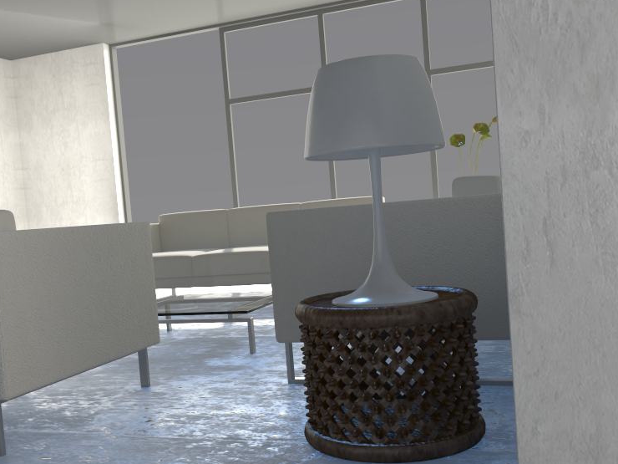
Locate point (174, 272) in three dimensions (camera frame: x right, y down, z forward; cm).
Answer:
(-88, 26, 483)

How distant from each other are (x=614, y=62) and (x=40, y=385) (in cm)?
162

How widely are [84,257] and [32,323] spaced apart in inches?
12.2

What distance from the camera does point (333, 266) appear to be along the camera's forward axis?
7.87 feet

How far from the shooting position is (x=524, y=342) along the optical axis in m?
1.16

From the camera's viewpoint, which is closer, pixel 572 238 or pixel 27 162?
pixel 572 238

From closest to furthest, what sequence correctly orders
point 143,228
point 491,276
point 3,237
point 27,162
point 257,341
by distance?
point 3,237 → point 491,276 → point 143,228 → point 257,341 → point 27,162

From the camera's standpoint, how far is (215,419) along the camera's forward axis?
213 centimetres

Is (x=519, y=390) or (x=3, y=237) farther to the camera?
(x=3, y=237)

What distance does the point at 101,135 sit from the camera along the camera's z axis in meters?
7.71

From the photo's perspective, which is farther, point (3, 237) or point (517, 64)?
point (3, 237)

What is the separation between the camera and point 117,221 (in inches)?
303

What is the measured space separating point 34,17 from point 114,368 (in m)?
4.59

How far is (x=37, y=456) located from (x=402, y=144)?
1.22 metres

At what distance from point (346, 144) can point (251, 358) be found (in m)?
1.54

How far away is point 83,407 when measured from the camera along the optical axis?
93.6 inches

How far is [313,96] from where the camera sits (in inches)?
71.3

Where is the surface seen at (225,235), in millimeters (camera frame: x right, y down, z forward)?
(-606, 25, 5368)

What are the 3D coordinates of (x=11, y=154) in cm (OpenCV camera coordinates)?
(-324, -85, 792)

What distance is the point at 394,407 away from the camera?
167cm

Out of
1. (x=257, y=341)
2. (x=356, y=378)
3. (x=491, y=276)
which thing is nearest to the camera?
(x=356, y=378)

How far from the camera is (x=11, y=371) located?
1.88 metres

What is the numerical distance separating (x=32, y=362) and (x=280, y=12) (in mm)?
5739
